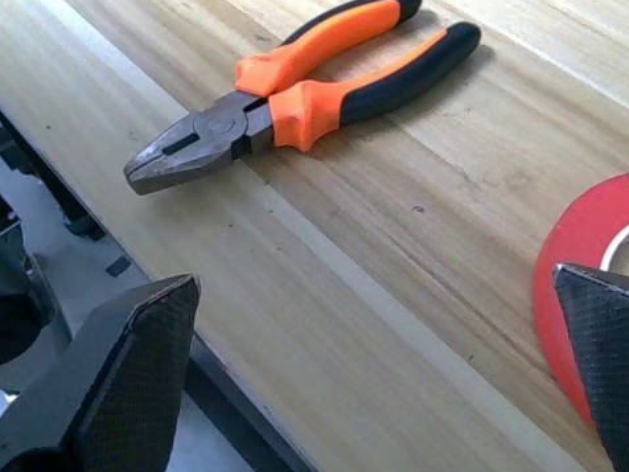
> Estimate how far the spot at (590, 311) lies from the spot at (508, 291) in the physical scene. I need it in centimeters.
Estimated: 8.5 centimeters.
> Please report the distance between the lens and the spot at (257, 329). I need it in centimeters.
The camera is 16.8 centimeters from the spot at (257, 329).
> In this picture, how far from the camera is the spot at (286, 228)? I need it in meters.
Approximately 0.187 meters.
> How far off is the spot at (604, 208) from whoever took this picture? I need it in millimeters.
The camera is 180 millimeters from the spot at (604, 208).
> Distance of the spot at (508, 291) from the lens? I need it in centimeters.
It's about 17.2 centimeters away.
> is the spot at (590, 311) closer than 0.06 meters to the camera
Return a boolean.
False
